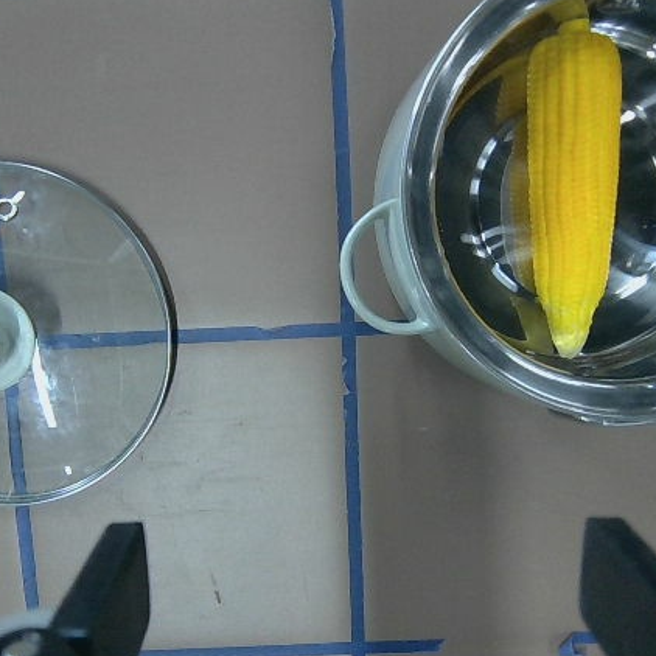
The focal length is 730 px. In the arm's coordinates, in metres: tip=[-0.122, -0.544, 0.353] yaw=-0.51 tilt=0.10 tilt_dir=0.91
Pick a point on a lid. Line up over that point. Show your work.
Lid: pixel (3, 350)
Going straight down, the gripper lands at: (332, 362)
Error right in the picture ≈ -0.206 m
Error up in the picture ≈ 0.016 m
Picture right, in the arm's axes = (cos(yaw), sin(yaw)) = (cos(-0.51), sin(-0.51)) = (0.873, -0.488)
Picture up, in the arm's axes = (-sin(yaw), cos(yaw)) = (0.488, 0.873)
Move = error right × picture right + error up × picture up = -0.206 × (0.873, -0.488) + 0.016 × (0.488, 0.873) = (-0.172, 0.114) m
Target = tip + move = (-0.122, -0.544) + (-0.172, 0.114) = (-0.294, -0.430) m
Length of the move = √((-0.172)² + 0.114²) = 0.206 m
Already lined up (within 0.02 m)? 0.206 ≥ 0.02, so no
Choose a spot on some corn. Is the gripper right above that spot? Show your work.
Corn: pixel (572, 179)
Going straight down, the gripper lands at: (332, 362)
Error right in the picture ≈ 0.132 m
Error up in the picture ≈ 0.110 m
Picture right, in the arm's axes = (cos(yaw), sin(yaw)) = (cos(-0.51), sin(-0.51)) = (0.873, -0.488)
Picture up, in the arm's axes = (-sin(yaw), cos(yaw)) = (0.488, 0.873)
Move = error right × picture right + error up × picture up = 0.132 × (0.873, -0.488) + 0.110 × (0.488, 0.873) = (0.169, 0.032) m
Target = tip + move = (-0.122, -0.544) + (0.169, 0.032) = (0.047, -0.512) m
Length of the move = √(0.169² + 0.032²) = 0.172 m
Lined up (within 0.02 m)? 0.172 ≥ 0.02, so no
